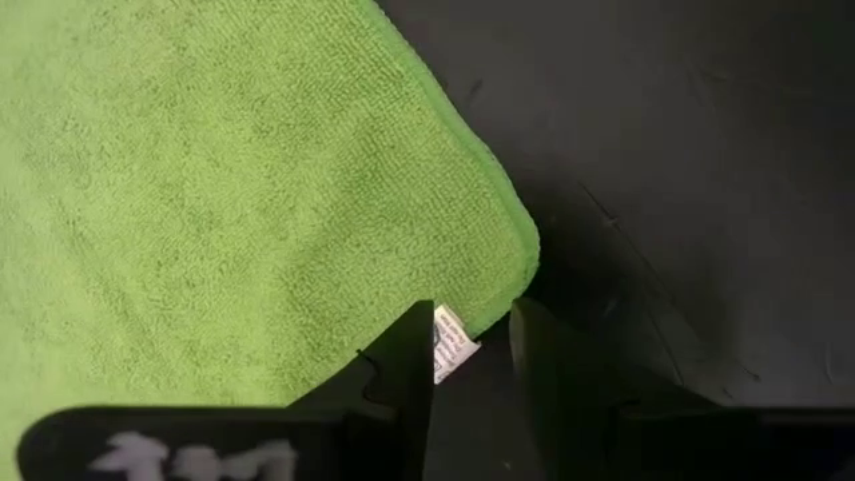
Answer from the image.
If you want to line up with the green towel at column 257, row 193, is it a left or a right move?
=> left
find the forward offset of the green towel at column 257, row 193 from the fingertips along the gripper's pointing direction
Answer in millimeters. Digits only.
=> 59
